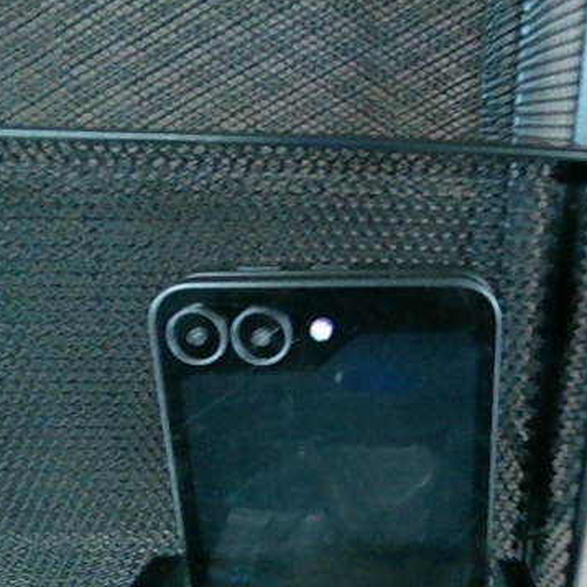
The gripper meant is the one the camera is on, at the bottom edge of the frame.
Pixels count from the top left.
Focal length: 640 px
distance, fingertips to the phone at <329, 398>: 6 centimeters
